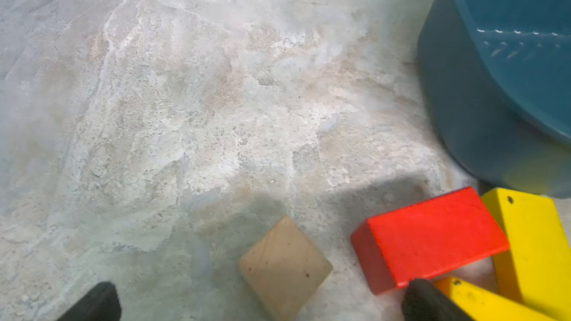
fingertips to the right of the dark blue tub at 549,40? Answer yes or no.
no
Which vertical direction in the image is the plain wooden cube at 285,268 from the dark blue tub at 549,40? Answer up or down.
down
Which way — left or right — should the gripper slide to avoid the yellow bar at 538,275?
left
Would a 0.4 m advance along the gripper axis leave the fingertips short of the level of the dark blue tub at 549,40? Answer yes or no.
no
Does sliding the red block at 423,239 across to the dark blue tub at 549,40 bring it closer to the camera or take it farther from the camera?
farther
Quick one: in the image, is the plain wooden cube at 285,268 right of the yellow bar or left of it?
left
